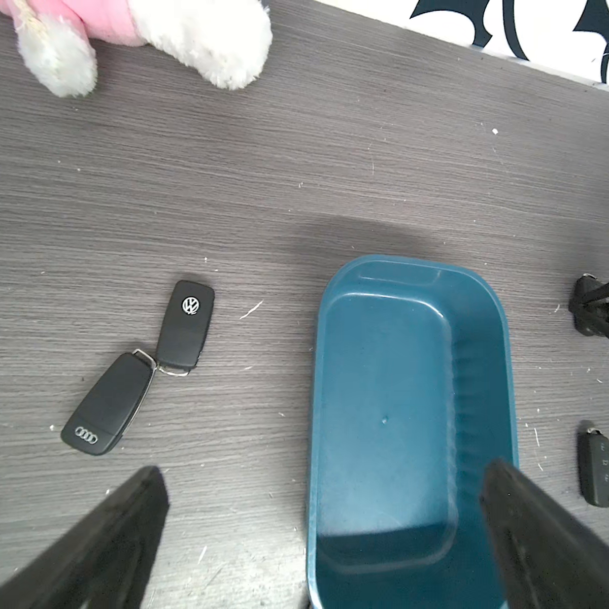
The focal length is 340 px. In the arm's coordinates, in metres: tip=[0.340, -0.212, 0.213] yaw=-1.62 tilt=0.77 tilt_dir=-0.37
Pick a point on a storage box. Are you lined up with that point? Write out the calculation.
Storage box: at (383, 422)
Where the gripper would land if lowered straight down: (249, 423)
Gap right in the picture ~ 0.117 m
Gap up in the picture ~ -0.002 m
Picture right, in the arm's axes = (cos(yaw), sin(yaw)) = (cos(-1.62), sin(-1.62)) = (-0.049, -0.999)
Picture up, in the arm's axes = (-sin(yaw), cos(yaw)) = (0.999, -0.049)
Move = gap right * picture right + gap up * picture up = 0.117 * (-0.049, -0.999) + (-0.002) * (0.999, -0.049) = (-0.008, -0.117) m
Goal = tip + move = (0.340, -0.212) + (-0.008, -0.117) = (0.332, -0.329) m
Distance to move = sqrt((-0.008)**2 + (-0.117)**2) = 0.117 m
Lined up (within 0.02 m)? 0.117 >= 0.02, so no
